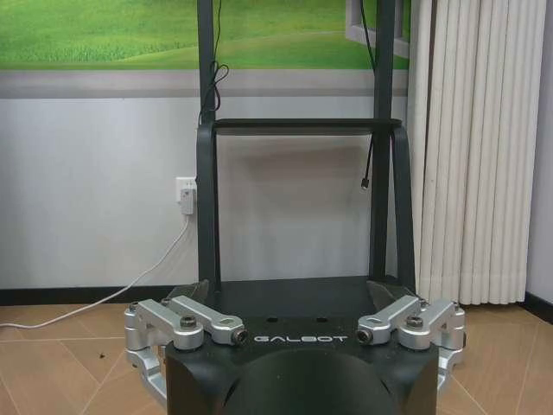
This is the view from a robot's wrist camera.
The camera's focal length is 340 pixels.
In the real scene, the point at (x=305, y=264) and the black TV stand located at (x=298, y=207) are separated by 0.202 metres, point to point.
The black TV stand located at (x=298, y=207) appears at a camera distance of 1.162 metres.
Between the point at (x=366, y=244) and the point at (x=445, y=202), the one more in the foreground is the point at (x=445, y=202).
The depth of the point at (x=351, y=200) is 1.167 metres.
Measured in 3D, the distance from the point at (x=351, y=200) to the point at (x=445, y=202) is 0.292 metres.
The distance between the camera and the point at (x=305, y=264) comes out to 1.192 metres.
